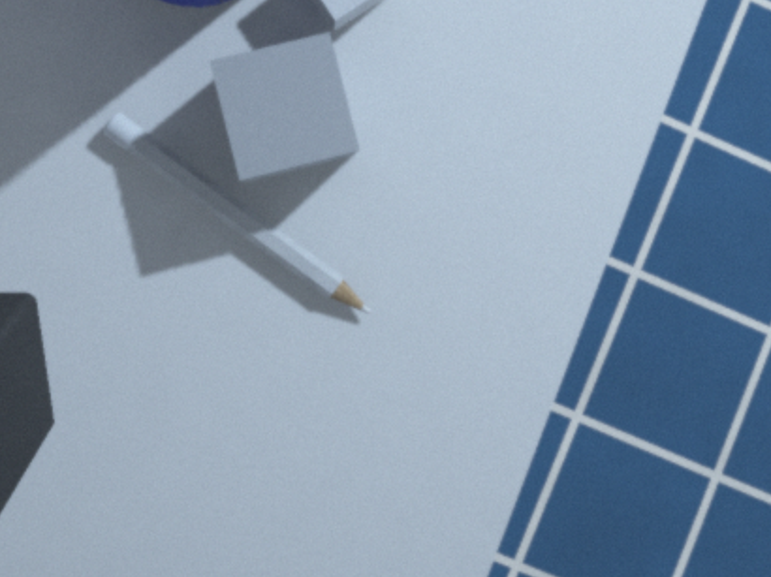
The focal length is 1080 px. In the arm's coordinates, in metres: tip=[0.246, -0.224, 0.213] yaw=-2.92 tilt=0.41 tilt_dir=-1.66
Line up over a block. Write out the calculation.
Block: pixel (284, 108)
Spot straight below the gripper: (351, 254)
Error right in the image ≈ -0.023 m
Error up in the image ≈ 0.050 m
Image right, in the arm's axes = (cos(yaw), sin(yaw)) = (cos(-2.92), sin(-2.92)) = (-0.976, -0.220)
Image up, in the arm's axes = (-sin(yaw), cos(yaw)) = (0.220, -0.976)
Move = error right * image right + error up * image up = -0.023 * (-0.976, -0.220) + 0.050 * (0.220, -0.976) = (0.033, -0.044) m
New position = tip + move = (0.246, -0.224) + (0.033, -0.044) = (0.279, -0.268) m
Distance to move = sqrt(0.033^2 + (-0.044)^2) = 0.055 m
Lined up before moving (within 0.02 m)? 0.055 >= 0.02, so no
